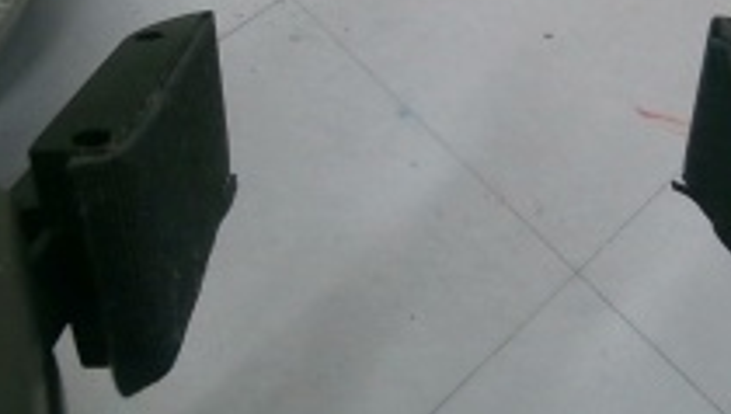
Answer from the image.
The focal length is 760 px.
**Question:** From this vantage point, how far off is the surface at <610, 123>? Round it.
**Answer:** 0.16 m.

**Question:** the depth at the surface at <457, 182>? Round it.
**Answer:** 0.16 m.

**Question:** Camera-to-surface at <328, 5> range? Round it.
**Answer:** 0.18 m.

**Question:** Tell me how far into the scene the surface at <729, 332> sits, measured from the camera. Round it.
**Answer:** 0.14 m.

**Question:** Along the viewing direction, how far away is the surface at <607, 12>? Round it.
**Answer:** 0.17 m.

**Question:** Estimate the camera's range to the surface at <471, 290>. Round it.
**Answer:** 0.15 m.

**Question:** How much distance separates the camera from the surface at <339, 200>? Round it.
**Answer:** 0.16 m.

